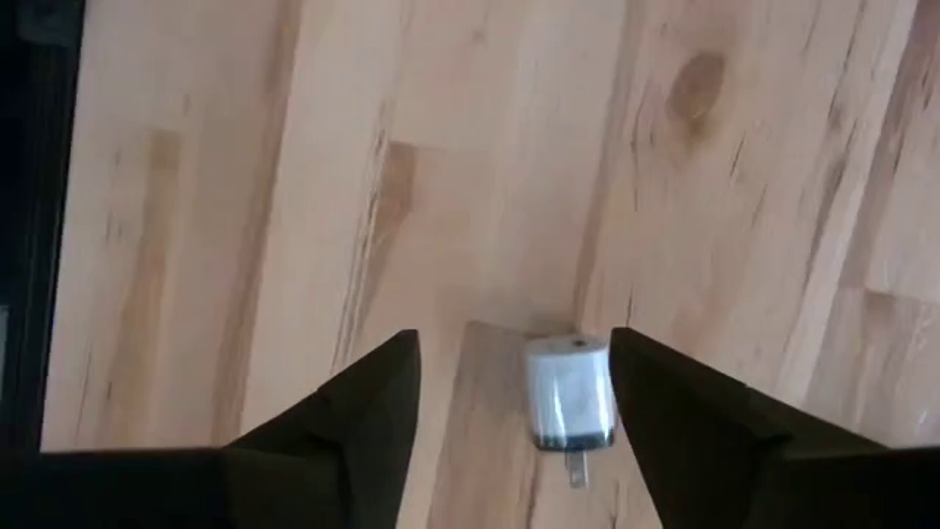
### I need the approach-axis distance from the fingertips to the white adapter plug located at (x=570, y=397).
Around 38 mm forward.

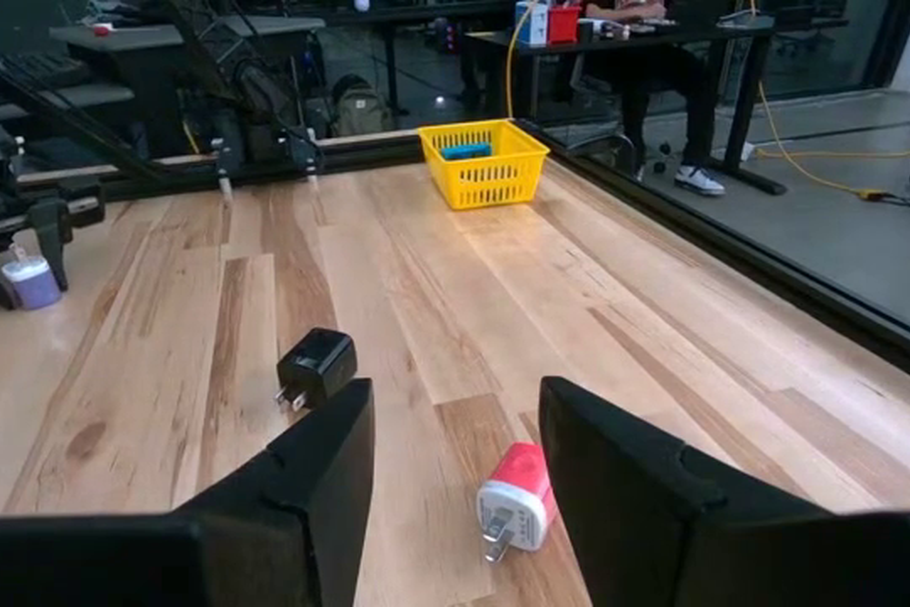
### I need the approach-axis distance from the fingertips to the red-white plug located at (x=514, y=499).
Around 83 mm forward.

